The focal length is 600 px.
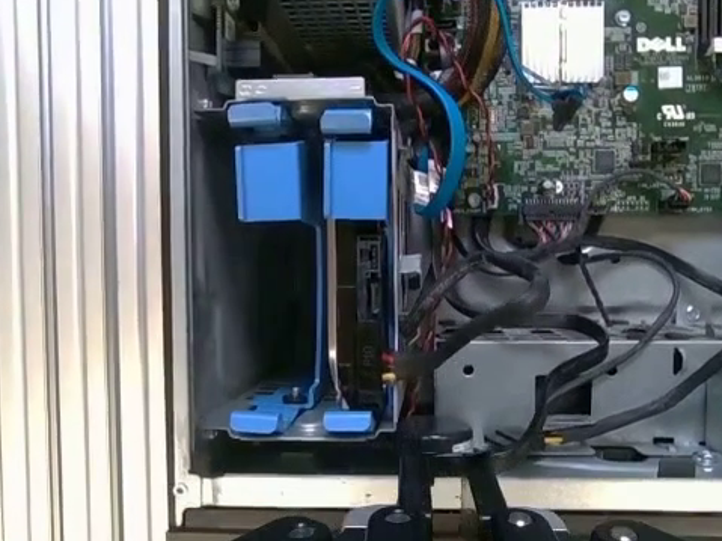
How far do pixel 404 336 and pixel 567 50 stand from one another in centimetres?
19.8

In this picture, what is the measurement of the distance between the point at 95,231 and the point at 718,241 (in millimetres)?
366

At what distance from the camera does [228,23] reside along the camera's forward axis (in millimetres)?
228

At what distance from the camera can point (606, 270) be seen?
1.092 ft

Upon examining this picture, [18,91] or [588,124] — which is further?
[18,91]

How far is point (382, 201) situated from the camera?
0.202 metres

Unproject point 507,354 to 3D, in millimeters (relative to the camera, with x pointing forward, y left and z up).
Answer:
(252, -63, -36)

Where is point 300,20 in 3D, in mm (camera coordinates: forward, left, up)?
(275, 27, 112)

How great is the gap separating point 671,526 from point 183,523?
0.515ft

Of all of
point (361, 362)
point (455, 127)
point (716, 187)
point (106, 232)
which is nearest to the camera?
point (361, 362)

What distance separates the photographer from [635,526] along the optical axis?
0.325 ft

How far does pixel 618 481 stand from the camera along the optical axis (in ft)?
0.590

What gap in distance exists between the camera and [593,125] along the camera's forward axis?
32.4cm

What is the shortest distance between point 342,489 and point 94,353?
0.240m

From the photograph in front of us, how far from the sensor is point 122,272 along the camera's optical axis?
1.209 ft

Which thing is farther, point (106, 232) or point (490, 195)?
point (106, 232)

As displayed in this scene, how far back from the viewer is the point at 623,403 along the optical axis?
0.246m

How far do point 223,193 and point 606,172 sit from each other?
0.687 ft

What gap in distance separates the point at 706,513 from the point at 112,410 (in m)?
0.323

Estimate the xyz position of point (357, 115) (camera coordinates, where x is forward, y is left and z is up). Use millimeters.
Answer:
(199, 1, 51)

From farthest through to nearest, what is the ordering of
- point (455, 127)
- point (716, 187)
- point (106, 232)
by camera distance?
1. point (106, 232)
2. point (716, 187)
3. point (455, 127)

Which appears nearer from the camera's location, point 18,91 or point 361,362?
point 361,362

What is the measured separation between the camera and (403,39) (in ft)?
0.947
